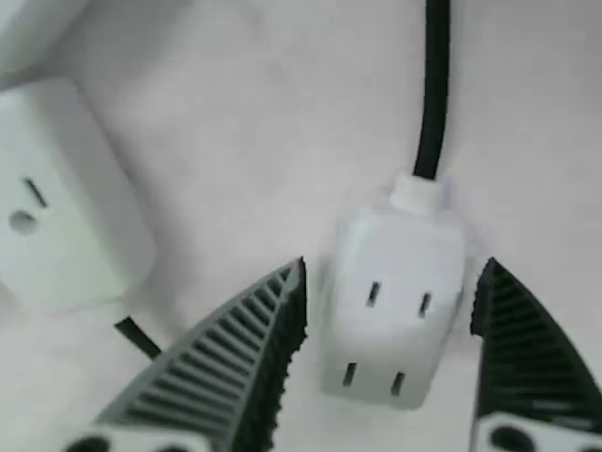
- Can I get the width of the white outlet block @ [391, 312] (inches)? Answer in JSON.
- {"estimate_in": 1.4}
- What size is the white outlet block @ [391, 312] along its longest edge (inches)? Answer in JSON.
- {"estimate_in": 2.4}
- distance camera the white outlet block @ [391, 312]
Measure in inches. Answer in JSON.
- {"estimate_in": 4.9}
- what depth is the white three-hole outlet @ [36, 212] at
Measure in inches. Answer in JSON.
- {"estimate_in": 4.6}
